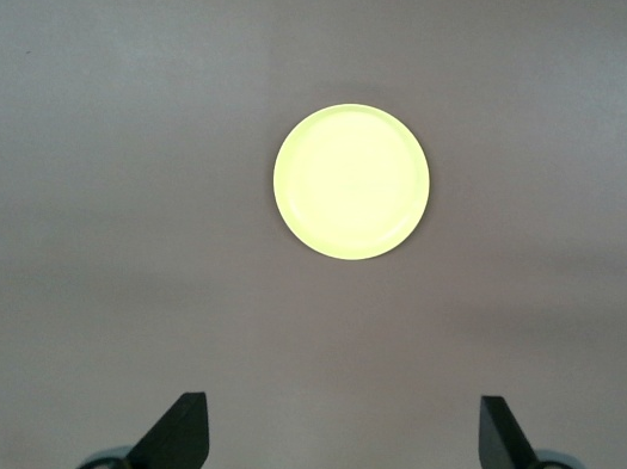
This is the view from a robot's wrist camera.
Say whether I should move up or down, in my camera's view, to point at the yellow plate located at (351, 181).
[a] down [b] up
-> b
From the tips of the fingers, how far forward along the approach axis is the yellow plate?
[a] 750 millimetres [b] 223 millimetres [c] 1375 millimetres [d] 409 millimetres
-> d
